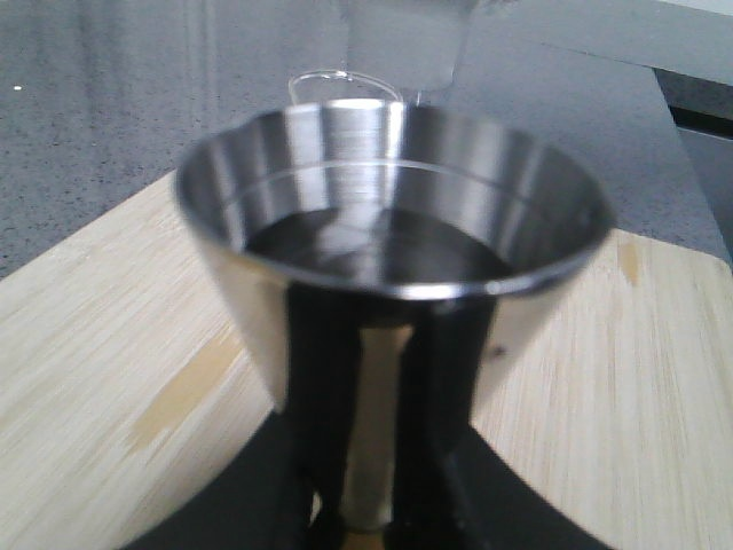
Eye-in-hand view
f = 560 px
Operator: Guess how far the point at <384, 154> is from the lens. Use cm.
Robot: Estimated at 11.5 centimeters.
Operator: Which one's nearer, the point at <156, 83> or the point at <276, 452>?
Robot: The point at <276, 452>, I think.
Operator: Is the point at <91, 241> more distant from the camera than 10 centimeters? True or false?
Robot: true
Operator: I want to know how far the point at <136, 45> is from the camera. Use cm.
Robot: 48.7 centimeters, roughly.
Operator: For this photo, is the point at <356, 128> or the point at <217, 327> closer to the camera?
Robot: The nearer one is the point at <356, 128>.
